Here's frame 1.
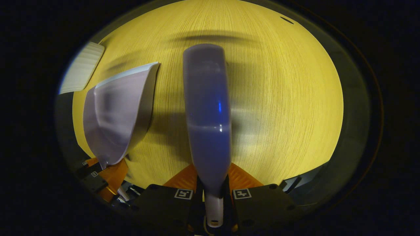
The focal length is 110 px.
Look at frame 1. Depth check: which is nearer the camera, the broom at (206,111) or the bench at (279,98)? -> The broom, I think.
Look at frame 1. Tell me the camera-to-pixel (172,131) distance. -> Roughly 14.9 cm from the viewpoint.
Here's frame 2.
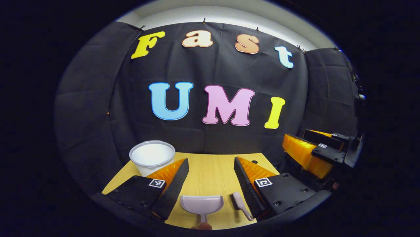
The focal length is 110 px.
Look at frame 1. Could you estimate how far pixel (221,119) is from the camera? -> It's about 8.0 cm away.
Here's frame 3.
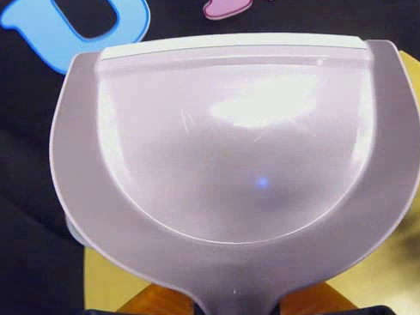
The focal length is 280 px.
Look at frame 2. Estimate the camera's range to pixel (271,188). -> It's roughly 4.9 cm from the lens.
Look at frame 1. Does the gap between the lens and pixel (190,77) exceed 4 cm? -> Yes.
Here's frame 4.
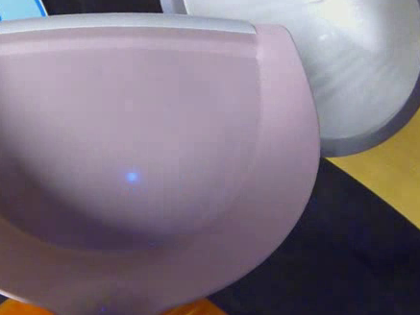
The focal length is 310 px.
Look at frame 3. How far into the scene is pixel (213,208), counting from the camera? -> Its depth is about 12.5 cm.
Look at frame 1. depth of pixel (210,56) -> That's 7.1 cm.
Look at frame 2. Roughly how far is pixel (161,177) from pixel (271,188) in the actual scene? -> Around 9.1 cm, point to point.
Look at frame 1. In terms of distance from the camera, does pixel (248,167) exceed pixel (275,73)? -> Yes.
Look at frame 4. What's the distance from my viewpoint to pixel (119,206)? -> Its depth is about 12.3 cm.
